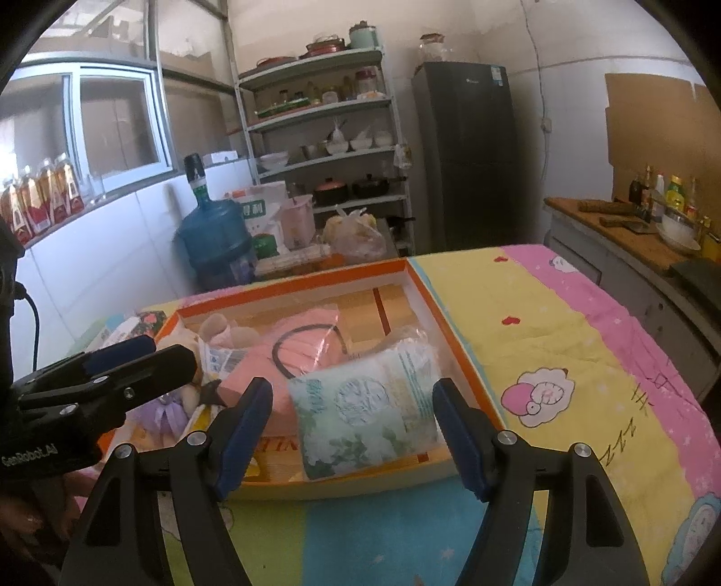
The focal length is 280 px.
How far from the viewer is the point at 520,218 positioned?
1.737 metres

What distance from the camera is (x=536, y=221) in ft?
5.155

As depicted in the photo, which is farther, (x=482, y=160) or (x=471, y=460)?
(x=482, y=160)

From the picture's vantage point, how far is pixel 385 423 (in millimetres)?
114

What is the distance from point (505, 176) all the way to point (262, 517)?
1929 millimetres

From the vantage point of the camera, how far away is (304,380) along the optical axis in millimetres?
123

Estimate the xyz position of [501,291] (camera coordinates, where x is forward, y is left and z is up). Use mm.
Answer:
(276, -161, 19)

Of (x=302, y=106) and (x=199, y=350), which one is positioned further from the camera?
(x=302, y=106)

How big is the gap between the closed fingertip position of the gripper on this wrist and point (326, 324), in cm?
7.0

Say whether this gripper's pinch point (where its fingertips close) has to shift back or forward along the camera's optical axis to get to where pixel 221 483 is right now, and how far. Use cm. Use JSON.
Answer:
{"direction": "back", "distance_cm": 7.0}

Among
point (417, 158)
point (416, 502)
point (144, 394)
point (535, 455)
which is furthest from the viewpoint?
point (417, 158)

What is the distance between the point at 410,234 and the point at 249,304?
1.728m

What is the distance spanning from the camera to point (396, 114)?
140.9 cm

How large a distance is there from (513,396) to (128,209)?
3.287 ft

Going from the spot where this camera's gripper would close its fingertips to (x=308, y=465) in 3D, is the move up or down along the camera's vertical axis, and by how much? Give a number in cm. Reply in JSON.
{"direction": "down", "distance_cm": 3.2}

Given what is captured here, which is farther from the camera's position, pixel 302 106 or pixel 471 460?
pixel 302 106

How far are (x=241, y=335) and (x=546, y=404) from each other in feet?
0.806

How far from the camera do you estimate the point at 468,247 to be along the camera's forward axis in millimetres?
1733

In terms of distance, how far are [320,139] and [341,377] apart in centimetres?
212.2

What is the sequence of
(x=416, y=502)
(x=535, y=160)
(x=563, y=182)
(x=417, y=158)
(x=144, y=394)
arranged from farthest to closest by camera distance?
(x=417, y=158) > (x=535, y=160) > (x=563, y=182) > (x=416, y=502) > (x=144, y=394)

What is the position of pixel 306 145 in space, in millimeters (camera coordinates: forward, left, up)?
(1672, 336, 1128)

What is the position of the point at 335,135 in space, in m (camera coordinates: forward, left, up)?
(1.552, 0.122, 1.119)

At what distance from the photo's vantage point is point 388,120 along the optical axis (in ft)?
5.555

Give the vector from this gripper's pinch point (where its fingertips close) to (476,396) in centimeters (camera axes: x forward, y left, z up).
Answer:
(1.9, -7.1, -1.6)

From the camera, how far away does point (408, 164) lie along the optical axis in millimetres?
1563

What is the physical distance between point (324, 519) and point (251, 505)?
48 mm

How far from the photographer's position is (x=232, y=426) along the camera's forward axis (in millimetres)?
79
